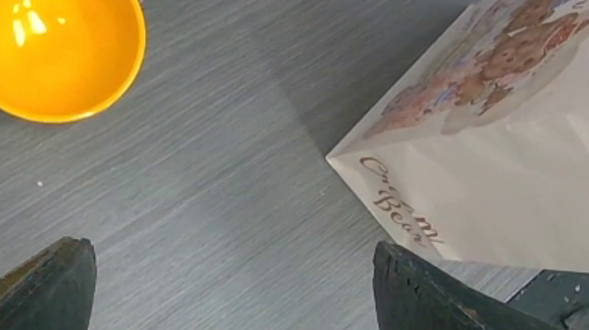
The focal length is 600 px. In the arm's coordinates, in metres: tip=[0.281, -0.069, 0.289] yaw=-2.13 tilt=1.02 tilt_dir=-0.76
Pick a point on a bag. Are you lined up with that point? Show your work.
Bag: pixel (554, 136)
Where the gripper would land if it went straight down: (107, 248)
Gap right in the image ≈ 0.185 m
Gap up in the image ≈ 0.053 m
Image right, in the arm's axes = (cos(yaw), sin(yaw)) = (cos(-2.13), sin(-2.13)) = (-0.531, -0.848)
Image up, in the arm's axes = (-sin(yaw), cos(yaw)) = (0.848, -0.531)
Move = gap right · image right + gap up · image up = 0.185 · (-0.531, -0.848) + 0.053 · (0.848, -0.531) = (-0.053, -0.185) m
New position = tip + move = (0.281, -0.069) + (-0.053, -0.185) = (0.228, -0.254) m
Distance to move = √((-0.053)² + (-0.185)²) = 0.192 m
Lined up (within 0.02 m)? 0.192 ≥ 0.02, so no
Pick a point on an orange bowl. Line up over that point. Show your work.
Orange bowl: pixel (47, 24)
Where the gripper would land if it went straight down: (107, 248)
Gap right in the image ≈ -0.046 m
Gap up in the image ≈ 0.145 m
Image right, in the arm's axes = (cos(yaw), sin(yaw)) = (cos(-2.13), sin(-2.13)) = (-0.531, -0.848)
Image up, in the arm's axes = (-sin(yaw), cos(yaw)) = (0.848, -0.531)
Move = gap right · image right + gap up · image up = -0.046 · (-0.531, -0.848) + 0.145 · (0.848, -0.531) = (0.147, -0.038) m
New position = tip + move = (0.281, -0.069) + (0.147, -0.038) = (0.428, -0.107) m
Distance to move = √(0.147² + (-0.038)²) = 0.152 m
Already lined up (within 0.02 m)? 0.152 ≥ 0.02, so no
